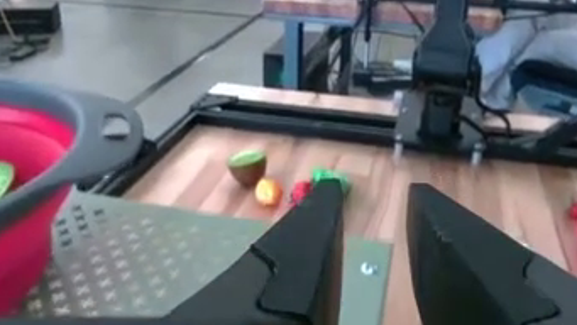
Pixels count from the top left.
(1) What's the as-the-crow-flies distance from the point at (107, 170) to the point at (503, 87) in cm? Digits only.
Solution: 195.8
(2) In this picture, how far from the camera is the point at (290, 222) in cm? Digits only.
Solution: 8.6
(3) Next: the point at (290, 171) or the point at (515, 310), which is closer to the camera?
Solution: point at (515, 310)
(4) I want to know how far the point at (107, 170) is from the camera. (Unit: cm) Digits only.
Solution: 24.3
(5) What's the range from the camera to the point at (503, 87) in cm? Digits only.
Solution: 197.1
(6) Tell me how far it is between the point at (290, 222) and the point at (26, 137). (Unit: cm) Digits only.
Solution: 28.9
